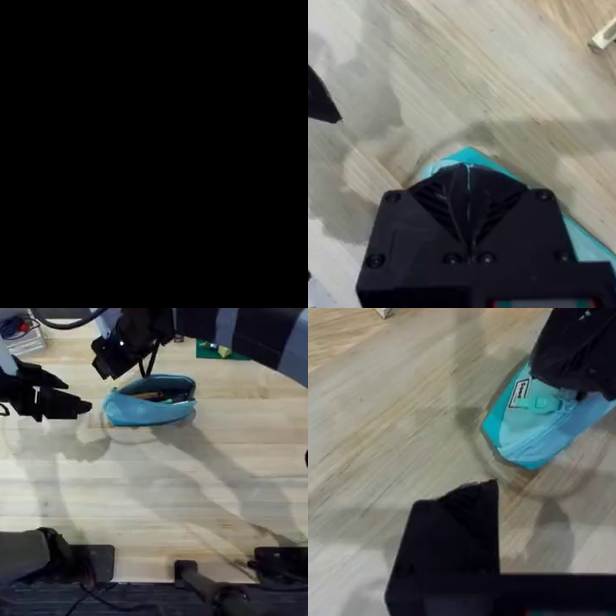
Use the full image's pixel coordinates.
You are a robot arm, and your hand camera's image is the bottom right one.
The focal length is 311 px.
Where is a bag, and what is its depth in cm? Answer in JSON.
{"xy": [536, 428], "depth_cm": 27.5}
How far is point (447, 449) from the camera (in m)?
0.32
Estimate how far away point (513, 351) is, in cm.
37.2
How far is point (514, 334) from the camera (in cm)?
37.8
